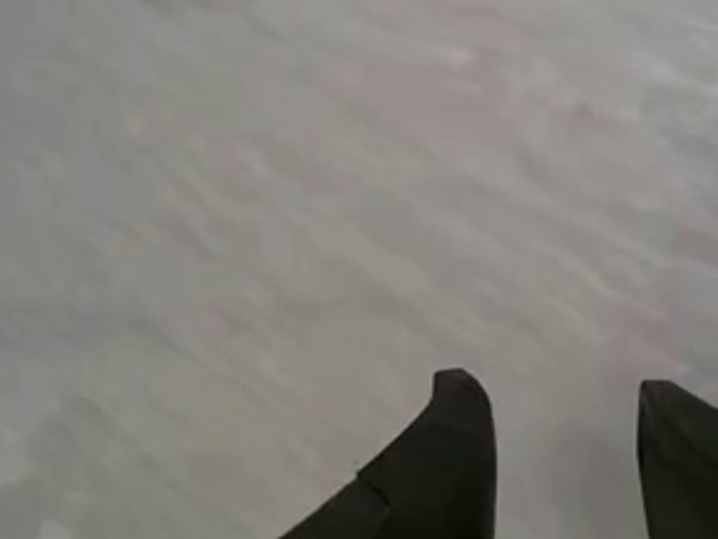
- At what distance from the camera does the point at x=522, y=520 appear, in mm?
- 143 millimeters
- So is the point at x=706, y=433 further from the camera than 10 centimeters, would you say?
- nope
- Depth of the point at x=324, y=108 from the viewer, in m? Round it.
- 0.17 meters
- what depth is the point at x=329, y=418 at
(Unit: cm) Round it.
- 17 centimeters
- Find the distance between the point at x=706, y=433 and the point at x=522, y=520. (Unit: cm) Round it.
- 7 centimeters
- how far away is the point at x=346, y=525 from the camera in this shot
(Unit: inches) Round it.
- 3 inches
